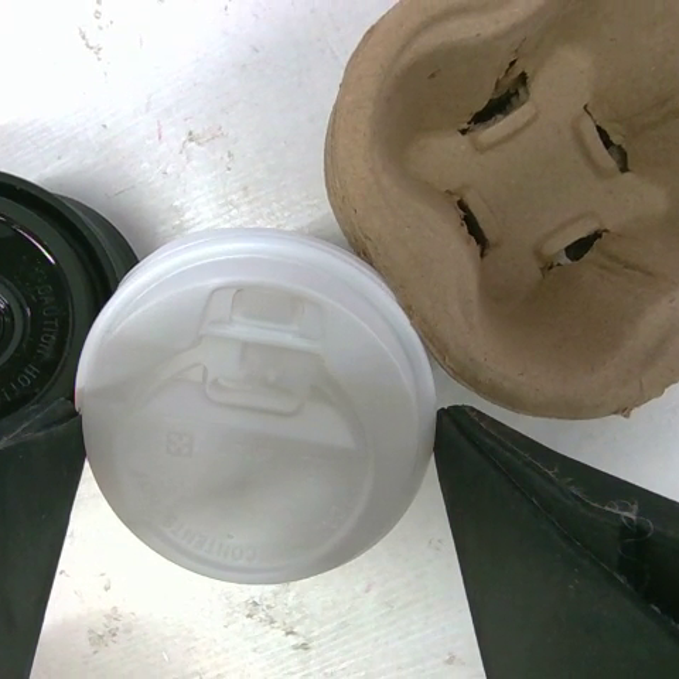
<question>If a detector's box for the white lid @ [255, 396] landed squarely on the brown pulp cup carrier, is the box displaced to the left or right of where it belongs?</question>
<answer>right</answer>
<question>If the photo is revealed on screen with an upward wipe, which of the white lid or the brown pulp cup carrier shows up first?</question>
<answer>the white lid</answer>
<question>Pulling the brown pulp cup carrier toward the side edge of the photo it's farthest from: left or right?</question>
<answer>left</answer>
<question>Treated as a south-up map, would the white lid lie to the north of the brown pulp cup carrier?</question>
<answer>yes</answer>
